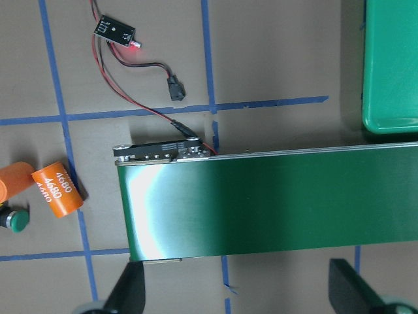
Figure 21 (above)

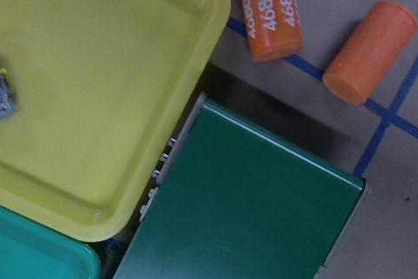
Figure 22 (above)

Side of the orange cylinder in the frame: right.
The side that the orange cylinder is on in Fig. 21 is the left.
